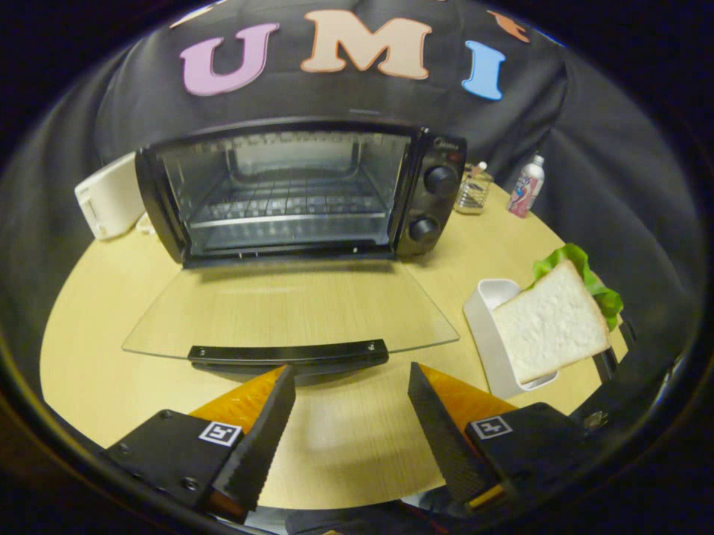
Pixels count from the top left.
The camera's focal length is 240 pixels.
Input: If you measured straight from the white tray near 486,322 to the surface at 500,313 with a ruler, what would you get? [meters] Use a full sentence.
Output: The distance separating the white tray near 486,322 and the surface at 500,313 is roughly 0.021m.
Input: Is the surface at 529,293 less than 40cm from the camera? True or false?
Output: true
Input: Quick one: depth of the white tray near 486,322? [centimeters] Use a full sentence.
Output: The white tray near 486,322 sits 22.9cm from the camera.
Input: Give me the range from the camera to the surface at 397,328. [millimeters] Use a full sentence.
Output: The camera is separated from the surface at 397,328 by 258mm.
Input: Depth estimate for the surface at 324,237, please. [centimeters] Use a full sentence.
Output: Seen from the camera, the surface at 324,237 lies at a depth of 31.0cm.
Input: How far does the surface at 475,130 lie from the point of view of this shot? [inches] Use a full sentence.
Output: From where the picture was taken, the surface at 475,130 is about 23.8in away.
